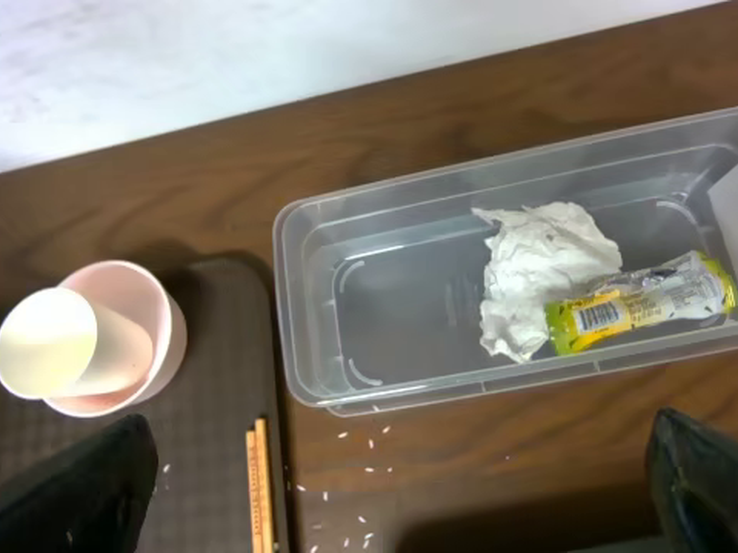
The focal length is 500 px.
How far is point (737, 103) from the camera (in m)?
0.409
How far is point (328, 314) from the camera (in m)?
0.402
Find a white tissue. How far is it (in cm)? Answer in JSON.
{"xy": [554, 252], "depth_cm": 36.4}
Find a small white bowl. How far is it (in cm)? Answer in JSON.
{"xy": [113, 283], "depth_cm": 39.9}
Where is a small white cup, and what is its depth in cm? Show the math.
Location: (73, 352)
Endpoints: (68, 290), (76, 395)
Apparent size = √((76 - 68)² + (395 - 290)²) = 105 px
Physical size ≈ 7.3 cm
Depth = focal length · physical size / apparent size = 500 · 7.3 / 105 = 34.8 cm
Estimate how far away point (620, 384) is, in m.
0.360
